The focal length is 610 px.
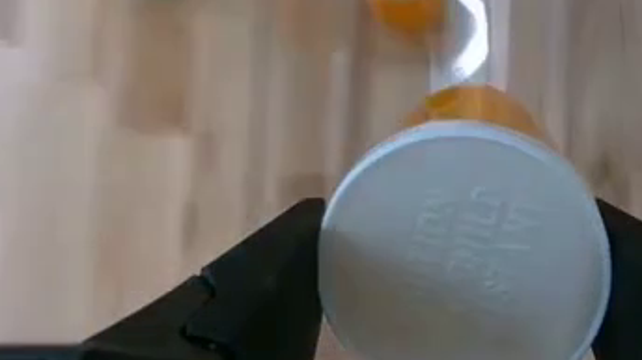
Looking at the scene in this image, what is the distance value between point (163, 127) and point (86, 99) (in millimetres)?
41

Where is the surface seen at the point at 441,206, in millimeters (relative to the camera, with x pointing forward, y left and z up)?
(84, -17, -4)

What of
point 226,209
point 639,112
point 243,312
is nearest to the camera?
point 243,312

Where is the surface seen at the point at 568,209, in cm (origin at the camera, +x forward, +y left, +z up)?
(7.9, -3.4, -0.4)

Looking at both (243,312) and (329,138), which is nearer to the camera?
(243,312)

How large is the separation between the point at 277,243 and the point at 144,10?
24.5cm

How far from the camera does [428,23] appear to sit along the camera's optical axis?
0.877ft

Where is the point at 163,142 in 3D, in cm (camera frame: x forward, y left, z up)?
(29.7, 7.3, 1.8)

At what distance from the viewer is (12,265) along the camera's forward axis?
31.0cm

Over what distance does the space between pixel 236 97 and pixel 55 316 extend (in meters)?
0.132

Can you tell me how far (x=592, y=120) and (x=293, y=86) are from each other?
138 millimetres

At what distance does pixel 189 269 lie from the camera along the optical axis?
292 mm

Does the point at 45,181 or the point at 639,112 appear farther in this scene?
the point at 45,181

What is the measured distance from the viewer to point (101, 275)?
301 millimetres

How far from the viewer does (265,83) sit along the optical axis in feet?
0.944

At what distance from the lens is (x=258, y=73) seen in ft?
0.947

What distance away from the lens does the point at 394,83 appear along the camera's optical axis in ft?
0.903

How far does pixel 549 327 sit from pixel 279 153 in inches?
8.30

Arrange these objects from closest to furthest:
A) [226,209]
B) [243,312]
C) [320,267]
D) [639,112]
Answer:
1. [243,312]
2. [320,267]
3. [639,112]
4. [226,209]

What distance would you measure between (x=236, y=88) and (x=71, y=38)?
8.7 cm

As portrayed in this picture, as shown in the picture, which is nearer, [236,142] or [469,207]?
[469,207]

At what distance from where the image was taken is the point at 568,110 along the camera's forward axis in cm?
25.9

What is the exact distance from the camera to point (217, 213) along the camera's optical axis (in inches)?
11.43
